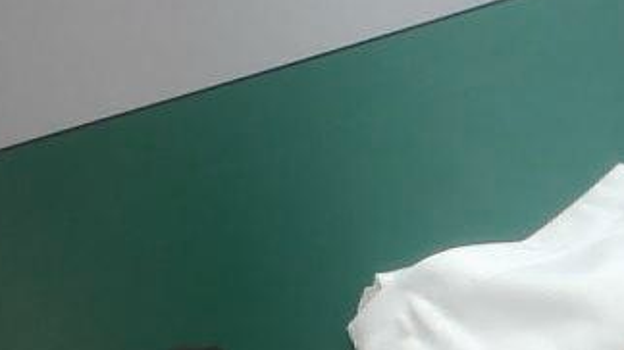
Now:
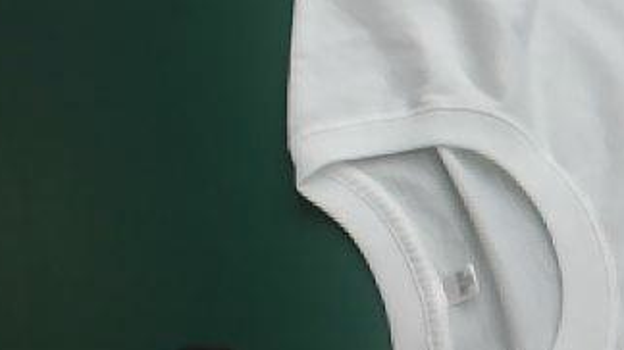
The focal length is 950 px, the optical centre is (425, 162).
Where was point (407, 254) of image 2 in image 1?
out of view
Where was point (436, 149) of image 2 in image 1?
out of view
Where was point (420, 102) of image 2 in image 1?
out of view
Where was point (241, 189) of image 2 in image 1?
out of view
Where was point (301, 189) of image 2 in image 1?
out of view
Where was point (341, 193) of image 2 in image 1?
out of view
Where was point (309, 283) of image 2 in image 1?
out of view
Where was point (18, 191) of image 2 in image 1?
out of view
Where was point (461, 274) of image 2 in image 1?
out of view
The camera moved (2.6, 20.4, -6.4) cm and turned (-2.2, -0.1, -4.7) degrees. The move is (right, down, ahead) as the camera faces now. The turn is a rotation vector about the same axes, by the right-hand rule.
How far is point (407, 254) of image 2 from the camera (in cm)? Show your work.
Same point in image 1: out of view, so can't triangulate
Depth ≈ 42.2 cm
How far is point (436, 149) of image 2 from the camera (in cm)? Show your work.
Same point in image 1: out of view, so can't triangulate
Depth ≈ 44.7 cm
